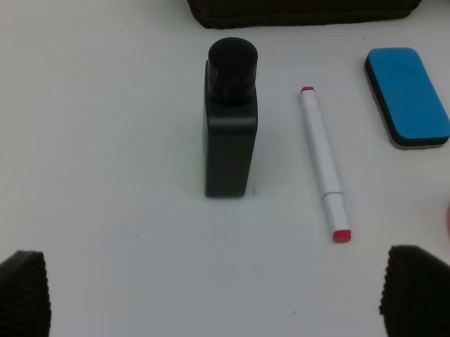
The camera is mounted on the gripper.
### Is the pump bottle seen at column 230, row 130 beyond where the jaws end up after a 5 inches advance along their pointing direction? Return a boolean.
True

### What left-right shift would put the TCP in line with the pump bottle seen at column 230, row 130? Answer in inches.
That's 0.7 inches right.

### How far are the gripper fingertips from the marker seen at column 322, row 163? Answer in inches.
Approximately 12.3 inches.

